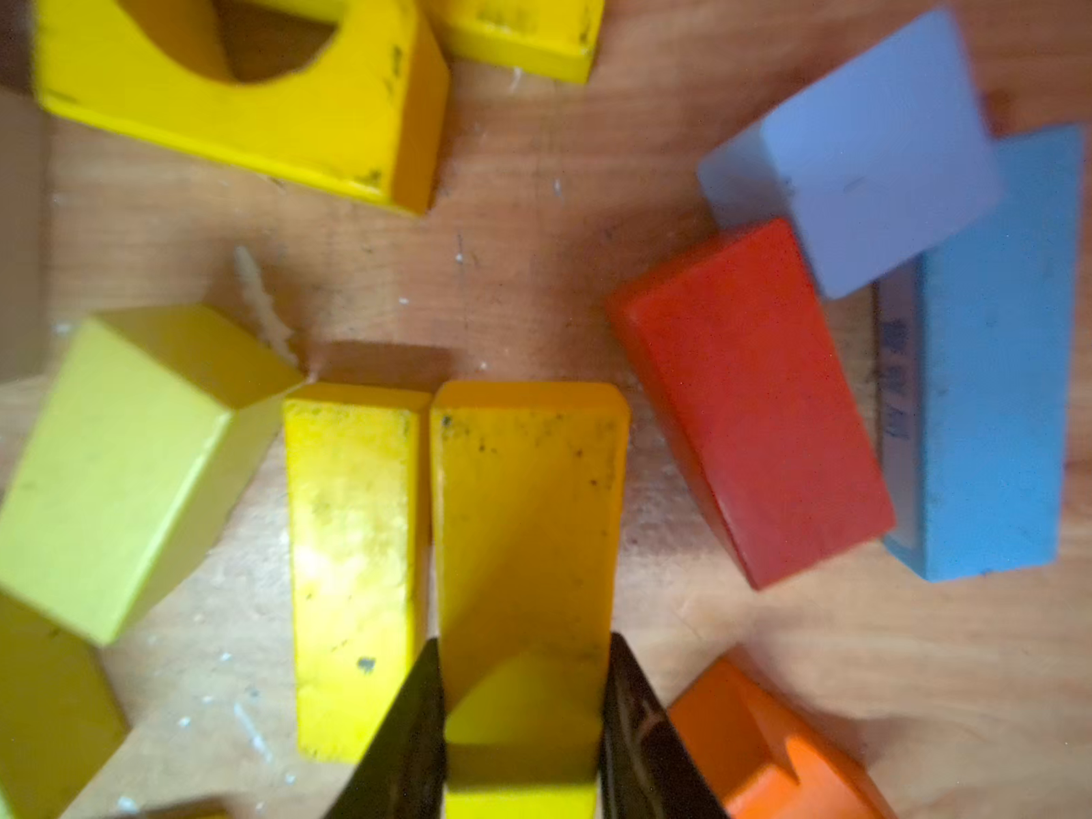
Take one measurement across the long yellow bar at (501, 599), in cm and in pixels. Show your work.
Physical size ≈ 2.9 cm
Endpoints: (439, 599), (612, 601)
Size in pixels = √((612 - 439)² + (601 - 599)²) = 173 px
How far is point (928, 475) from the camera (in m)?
0.099
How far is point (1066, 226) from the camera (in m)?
0.087
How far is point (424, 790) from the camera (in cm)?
7.4
